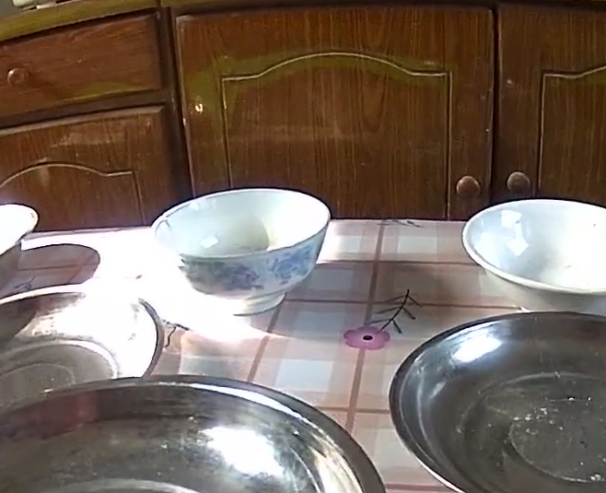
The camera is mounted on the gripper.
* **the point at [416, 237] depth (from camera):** 62.0 centimeters
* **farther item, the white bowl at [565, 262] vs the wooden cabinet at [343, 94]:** the wooden cabinet
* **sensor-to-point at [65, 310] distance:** 50.5 centimeters
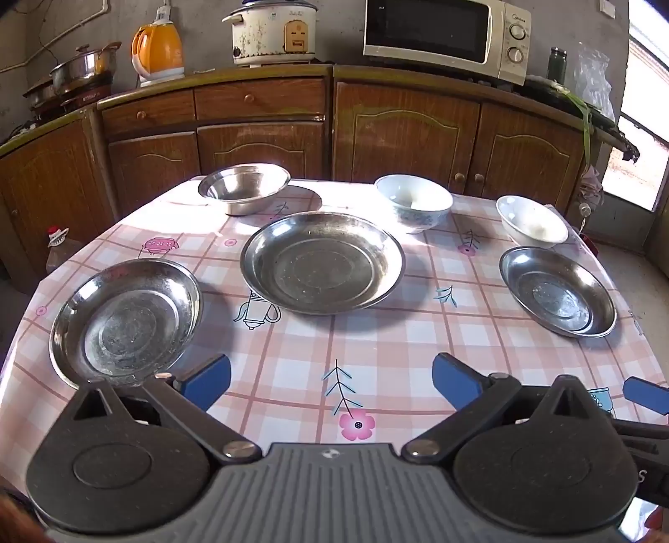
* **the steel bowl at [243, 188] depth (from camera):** 56.8 centimeters
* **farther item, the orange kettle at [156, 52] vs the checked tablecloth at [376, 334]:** the orange kettle
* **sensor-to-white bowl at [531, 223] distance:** 52.5 centimeters
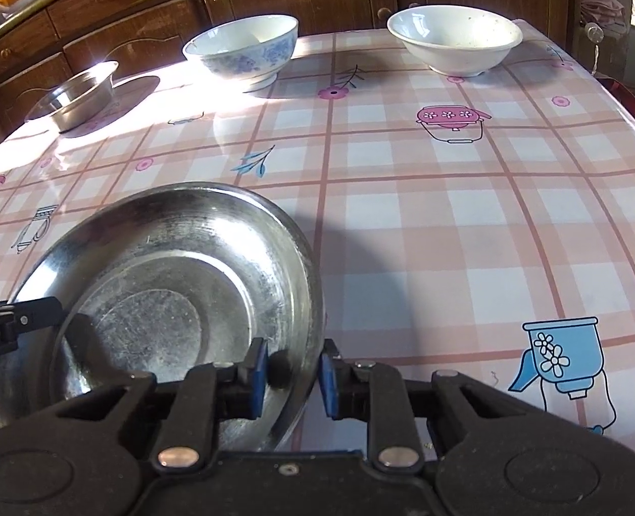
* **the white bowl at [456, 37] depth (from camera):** 38.2 centimeters
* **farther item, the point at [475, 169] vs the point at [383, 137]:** the point at [383, 137]
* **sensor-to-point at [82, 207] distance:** 29.9 centimeters
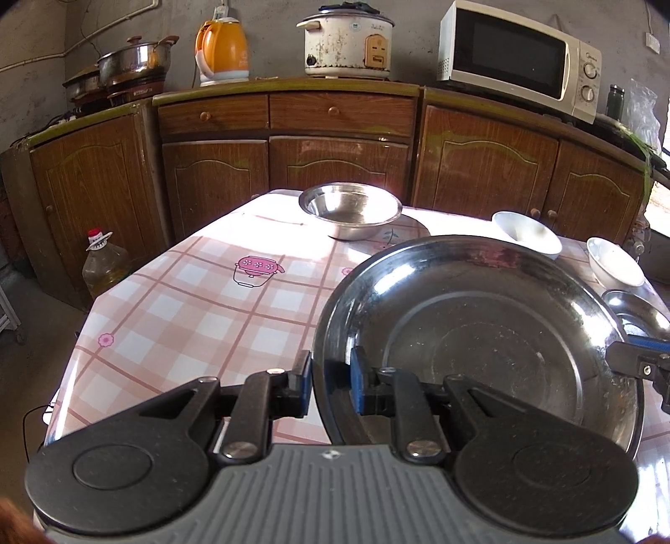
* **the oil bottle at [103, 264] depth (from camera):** 75.0 centimeters
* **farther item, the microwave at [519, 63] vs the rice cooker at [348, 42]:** the rice cooker
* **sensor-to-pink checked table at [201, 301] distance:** 35.4 centimeters
